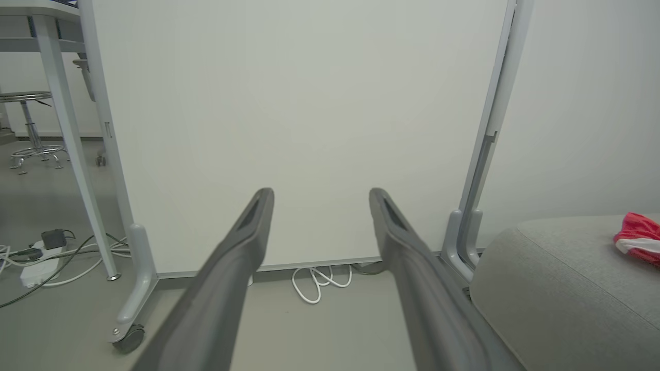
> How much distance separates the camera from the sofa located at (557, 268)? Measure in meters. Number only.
0.447
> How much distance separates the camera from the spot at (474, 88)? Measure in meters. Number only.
0.697
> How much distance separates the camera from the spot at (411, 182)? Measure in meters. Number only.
0.772
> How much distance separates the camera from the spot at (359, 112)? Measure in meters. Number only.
0.665
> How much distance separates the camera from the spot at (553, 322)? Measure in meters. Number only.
0.426
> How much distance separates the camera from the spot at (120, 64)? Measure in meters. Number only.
0.536
